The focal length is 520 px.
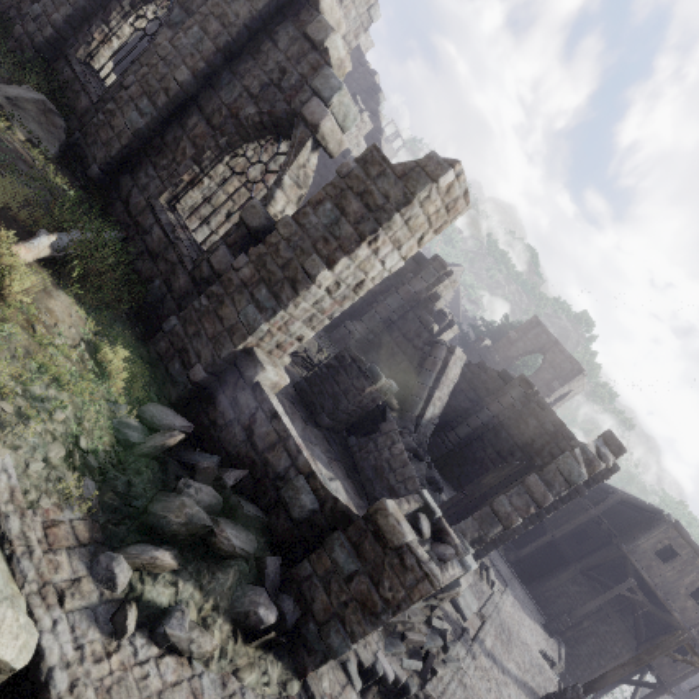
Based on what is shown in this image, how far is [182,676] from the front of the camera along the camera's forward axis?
5.30 metres

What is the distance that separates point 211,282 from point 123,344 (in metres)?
2.04

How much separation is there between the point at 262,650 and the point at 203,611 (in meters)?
1.10

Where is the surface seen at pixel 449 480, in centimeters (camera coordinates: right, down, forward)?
(492, 658, 2571)

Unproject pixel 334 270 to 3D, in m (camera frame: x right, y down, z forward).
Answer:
(-0.25, -1.20, 8.37)

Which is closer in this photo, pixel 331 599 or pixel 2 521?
pixel 2 521

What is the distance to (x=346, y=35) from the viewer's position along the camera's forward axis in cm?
2366

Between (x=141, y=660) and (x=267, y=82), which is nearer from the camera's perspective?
(x=141, y=660)

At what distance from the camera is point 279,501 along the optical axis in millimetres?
7863

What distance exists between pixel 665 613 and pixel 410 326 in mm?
20703

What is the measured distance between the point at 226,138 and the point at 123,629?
8.69 m

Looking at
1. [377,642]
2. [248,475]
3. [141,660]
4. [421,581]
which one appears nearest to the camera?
[141,660]

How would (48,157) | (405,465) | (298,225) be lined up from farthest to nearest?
1. (405,465)
2. (48,157)
3. (298,225)

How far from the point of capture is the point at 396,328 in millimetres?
23470

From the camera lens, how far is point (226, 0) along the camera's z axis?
1068 cm

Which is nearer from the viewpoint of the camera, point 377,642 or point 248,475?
point 248,475

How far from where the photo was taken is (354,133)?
27679 millimetres

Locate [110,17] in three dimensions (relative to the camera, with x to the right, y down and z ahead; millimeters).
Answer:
(-5606, -7698, 12681)

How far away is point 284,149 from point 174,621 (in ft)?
36.8

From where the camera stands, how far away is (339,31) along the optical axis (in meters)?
10.8

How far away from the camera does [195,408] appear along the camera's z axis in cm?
890

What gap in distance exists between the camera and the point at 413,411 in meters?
21.7

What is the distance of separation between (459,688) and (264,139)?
1217 centimetres
